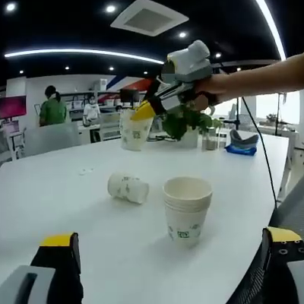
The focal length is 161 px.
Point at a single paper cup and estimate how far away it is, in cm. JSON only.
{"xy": [129, 188], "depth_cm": 35.7}
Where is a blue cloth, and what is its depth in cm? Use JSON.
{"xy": [239, 149], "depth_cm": 80.7}
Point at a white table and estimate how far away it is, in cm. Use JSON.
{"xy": [74, 203], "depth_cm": 34.7}
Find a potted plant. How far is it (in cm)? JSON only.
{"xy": [187, 120], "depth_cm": 86.0}
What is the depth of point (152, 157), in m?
0.778
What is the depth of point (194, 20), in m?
2.415
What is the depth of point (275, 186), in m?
0.430
